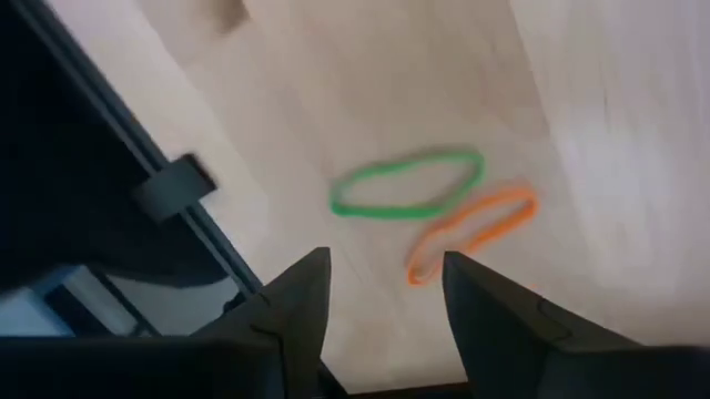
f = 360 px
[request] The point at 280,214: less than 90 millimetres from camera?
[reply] No.
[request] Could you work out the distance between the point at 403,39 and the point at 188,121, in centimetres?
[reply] 11.6 centimetres or so.
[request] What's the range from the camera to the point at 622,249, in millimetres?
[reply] Roughly 162 millimetres from the viewpoint.
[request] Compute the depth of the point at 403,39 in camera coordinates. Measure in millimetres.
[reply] That's 142 millimetres.
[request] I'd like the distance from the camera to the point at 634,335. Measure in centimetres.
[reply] 18.2 centimetres or so.
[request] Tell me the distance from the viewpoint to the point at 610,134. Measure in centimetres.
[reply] It's roughly 14.0 centimetres from the lens.
